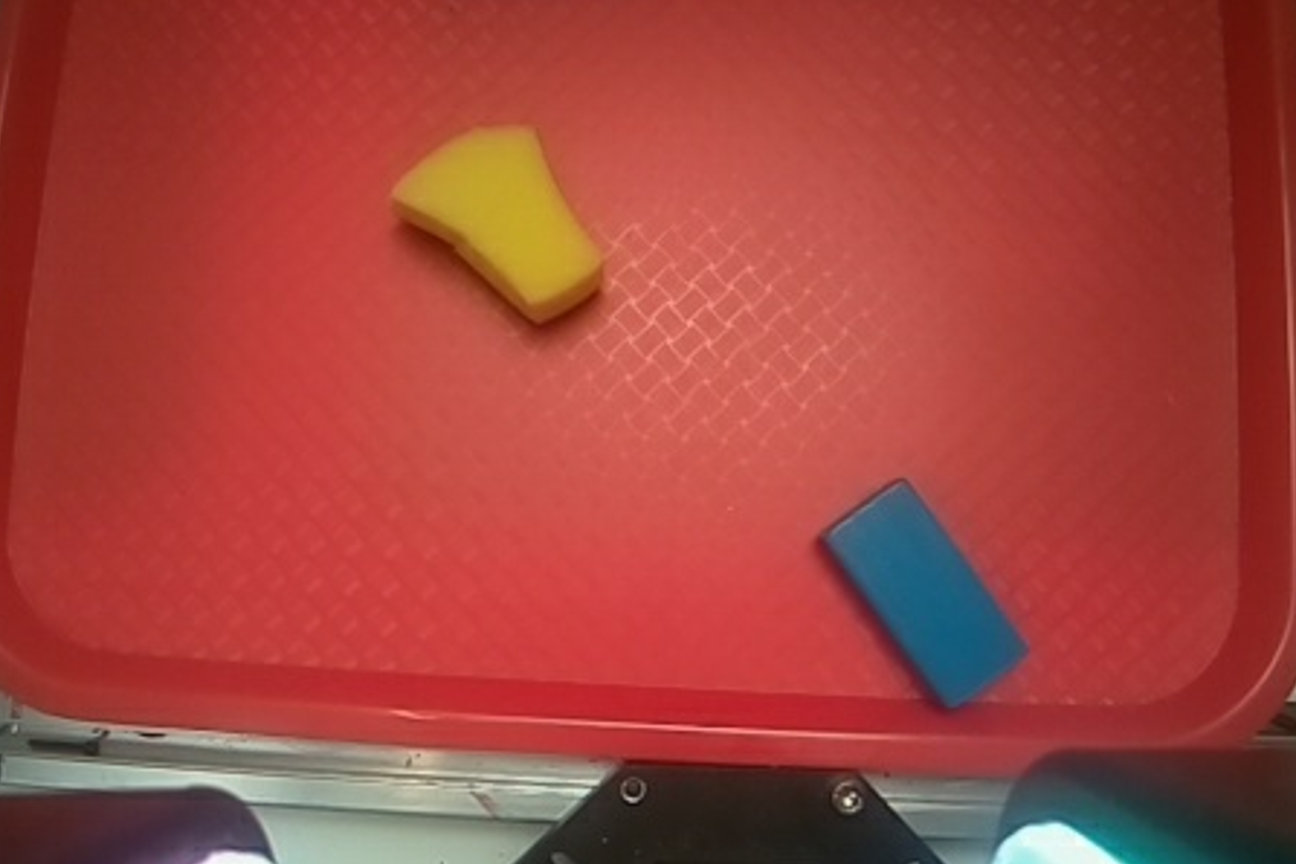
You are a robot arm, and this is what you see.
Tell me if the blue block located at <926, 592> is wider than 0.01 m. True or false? True
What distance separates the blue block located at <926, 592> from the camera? 27.0 cm
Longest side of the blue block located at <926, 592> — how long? 6.3 cm
